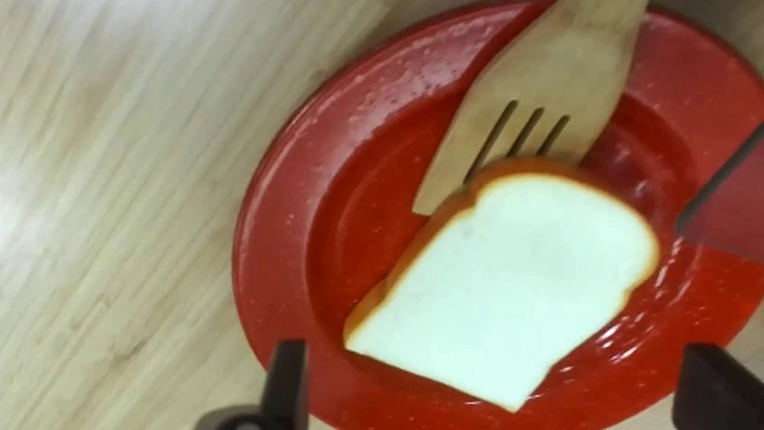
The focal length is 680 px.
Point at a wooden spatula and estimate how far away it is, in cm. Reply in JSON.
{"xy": [545, 91], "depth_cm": 25.4}
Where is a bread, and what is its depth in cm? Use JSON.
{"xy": [530, 258], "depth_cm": 29.3}
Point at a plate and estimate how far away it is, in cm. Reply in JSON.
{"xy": [328, 225], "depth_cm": 31.1}
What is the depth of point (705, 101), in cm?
27.3
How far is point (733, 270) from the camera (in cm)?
33.0
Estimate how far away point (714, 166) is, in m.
0.29
